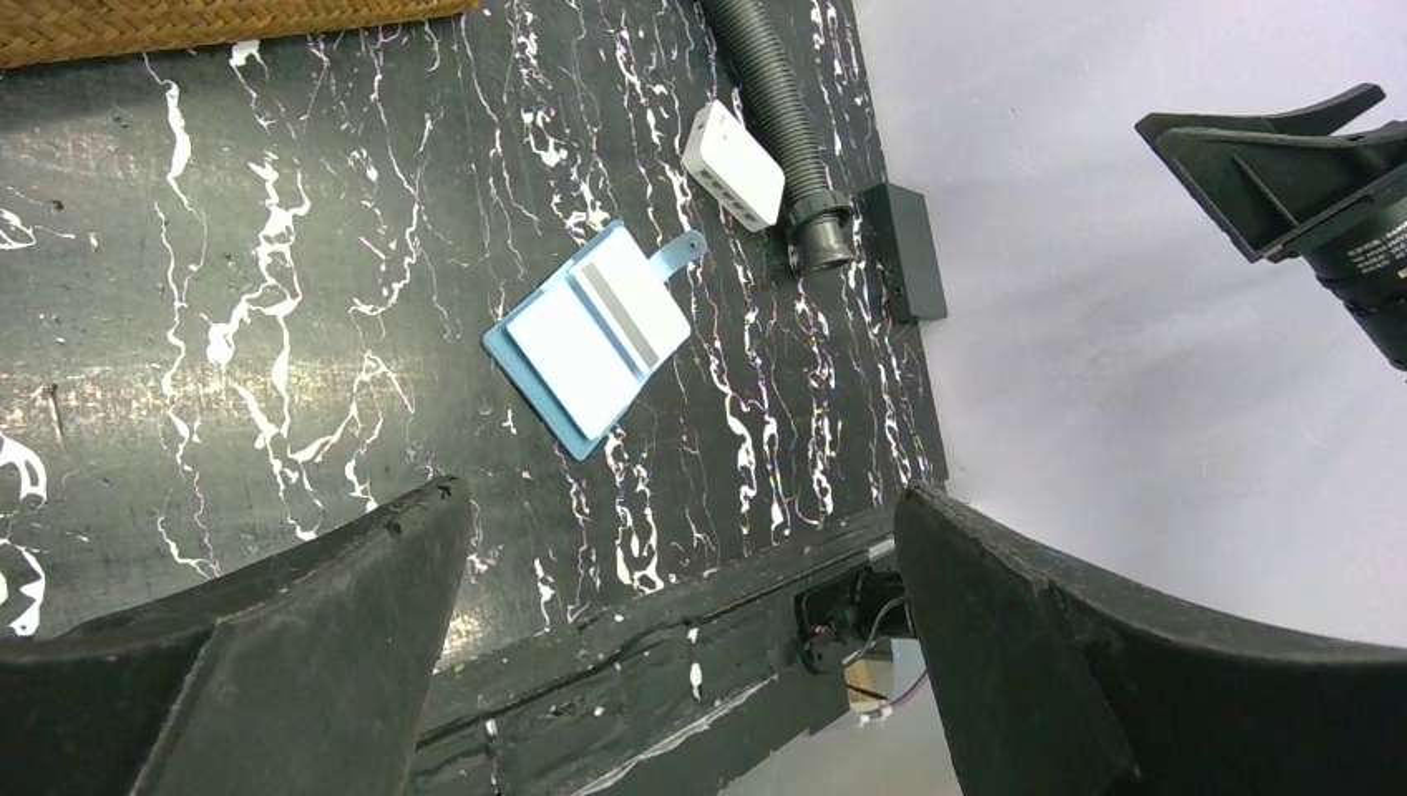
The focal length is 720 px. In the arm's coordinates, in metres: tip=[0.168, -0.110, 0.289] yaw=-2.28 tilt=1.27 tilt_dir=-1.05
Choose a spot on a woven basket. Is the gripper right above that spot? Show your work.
Woven basket: pixel (115, 37)
Going straight down, the gripper lands at: (249, 541)
Gap right in the picture ≈ -0.087 m
Gap up in the picture ≈ 0.211 m
Picture right, in the arm's axes = (cos(yaw), sin(yaw)) = (cos(-2.28), sin(-2.28)) = (-0.651, -0.759)
Picture up, in the arm's axes = (-sin(yaw), cos(yaw)) = (0.759, -0.651)
Move = gap right × picture right + gap up × picture up = -0.087 × (-0.651, -0.759) + 0.211 × (0.759, -0.651) = (0.217, -0.071) m
Goal = tip + move = (0.168, -0.110) + (0.217, -0.071) = (0.385, -0.181) m
Distance to move = √(0.217² + (-0.071)²) = 0.228 m
Lined up (within 0.02 m)? 0.228 ≥ 0.02, so no
